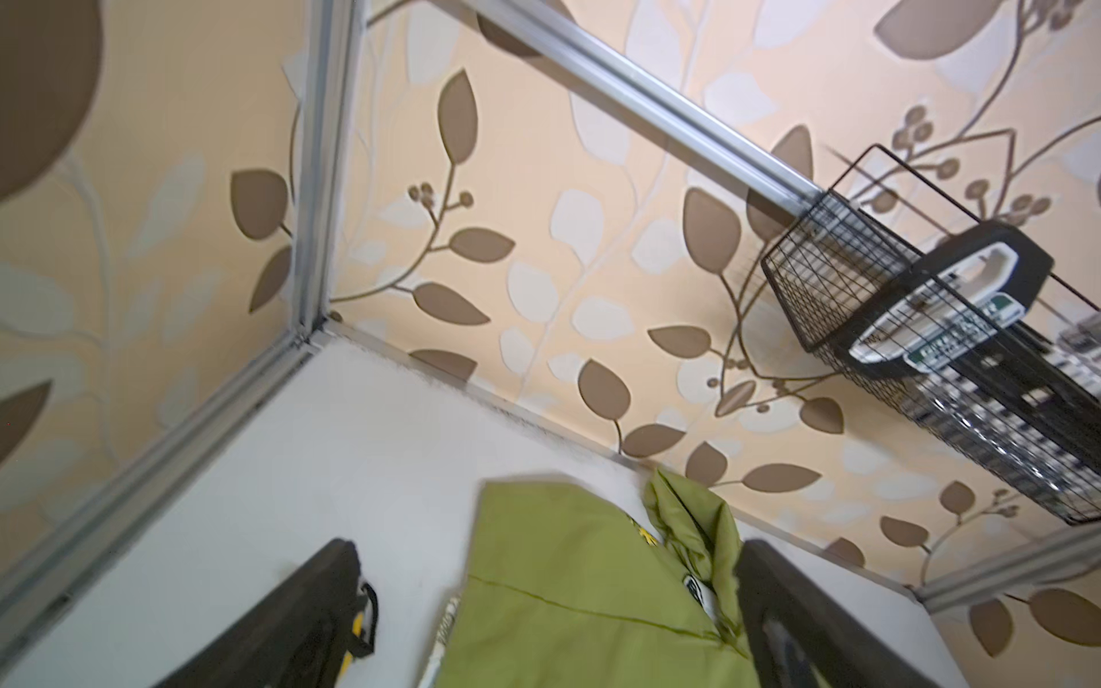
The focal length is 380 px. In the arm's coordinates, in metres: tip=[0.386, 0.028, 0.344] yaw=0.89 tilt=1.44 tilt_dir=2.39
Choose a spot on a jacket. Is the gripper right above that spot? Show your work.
Jacket: pixel (566, 609)
Spot straight below the gripper: below the picture
Error right in the picture ≈ 0.170 m
Error up in the picture ≈ 0.130 m
Picture right, in the arm's axes = (cos(yaw), sin(yaw)) = (cos(0.89), sin(0.89)) = (0.629, 0.777)
Picture up, in the arm's axes = (-sin(yaw), cos(yaw)) = (-0.777, 0.629)
Move = error right × picture right + error up × picture up = 0.170 × (0.629, 0.777) + 0.130 × (-0.777, 0.629) = (0.006, 0.214) m
Target = tip + move = (0.386, 0.028) + (0.006, 0.214) = (0.392, 0.242) m
Distance to move = √(0.006² + 0.214²) = 0.214 m
Lined up (within 0.02 m)? 0.214 ≥ 0.02, so no
